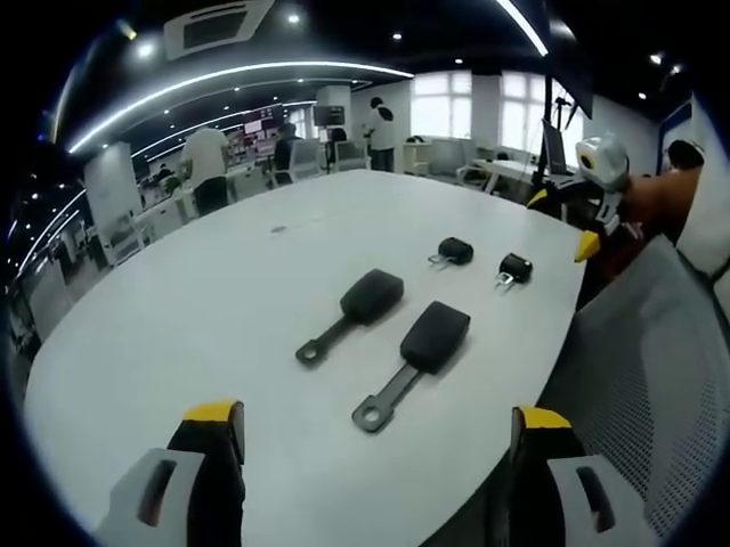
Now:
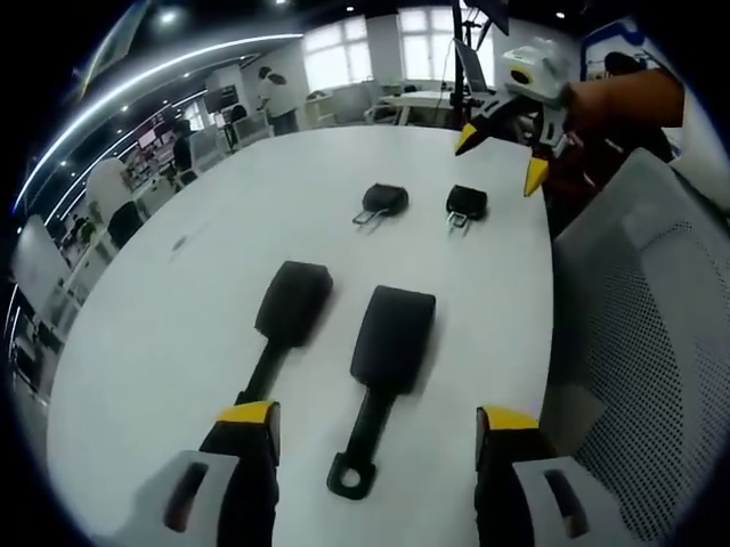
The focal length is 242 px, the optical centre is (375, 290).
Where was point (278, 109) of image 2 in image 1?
[379, 144]
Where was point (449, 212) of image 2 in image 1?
[501, 272]
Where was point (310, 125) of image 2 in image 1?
[405, 169]
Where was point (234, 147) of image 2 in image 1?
[330, 165]
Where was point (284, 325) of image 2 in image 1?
[360, 308]
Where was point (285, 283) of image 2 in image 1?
[372, 281]
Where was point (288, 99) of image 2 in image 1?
[389, 136]
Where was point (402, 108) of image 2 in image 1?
[491, 175]
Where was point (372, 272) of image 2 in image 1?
[432, 296]
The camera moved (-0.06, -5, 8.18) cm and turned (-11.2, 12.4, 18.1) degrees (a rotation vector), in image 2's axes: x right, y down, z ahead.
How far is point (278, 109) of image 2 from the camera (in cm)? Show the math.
Match in image 1: (379, 144)
Lens distortion: too large to triangulate
Depth ≈ 244.4 cm
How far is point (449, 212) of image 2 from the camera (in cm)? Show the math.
Match in image 1: (501, 272)
Lens distortion: too large to triangulate
Depth ≈ 29.1 cm
